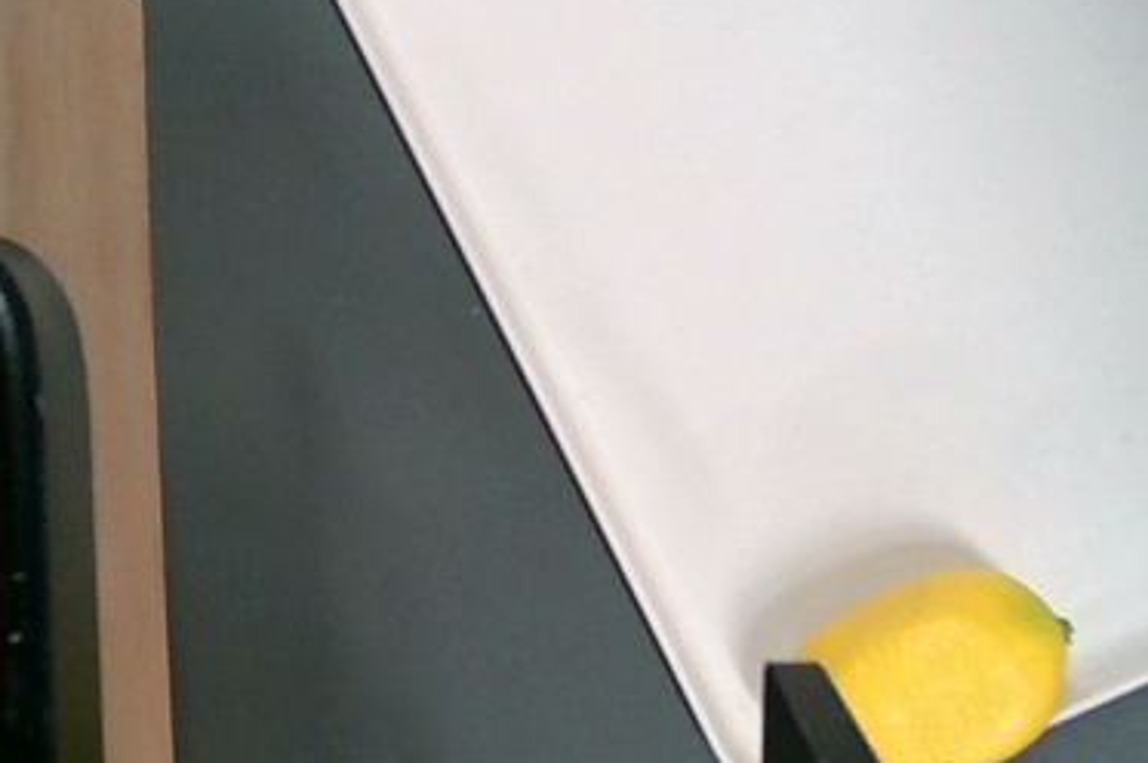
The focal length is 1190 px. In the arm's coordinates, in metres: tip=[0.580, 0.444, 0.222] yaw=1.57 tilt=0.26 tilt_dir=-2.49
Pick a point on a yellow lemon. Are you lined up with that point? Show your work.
Yellow lemon: at (943, 669)
Going straight down, the gripper lands at: (568, 492)
Error right in the image ≈ 0.106 m
Error up in the image ≈ -0.044 m
Image right, in the arm's axes = (cos(yaw), sin(yaw)) = (cos(1.57), sin(1.57)) = (0.001, 1.000)
Image up, in the arm's axes = (-sin(yaw), cos(yaw)) = (-1.000, 0.001)
Move = error right · image right + error up · image up = 0.106 · (0.001, 1.000) + (-0.044) · (-1.000, 0.001) = (0.044, 0.106) m
New position = tip + move = (0.580, 0.444) + (0.044, 0.106) = (0.624, 0.550) m
Distance to move = √(0.044² + 0.106²) = 0.115 m
Lined up (within 0.02 m)? 0.115 ≥ 0.02, so no
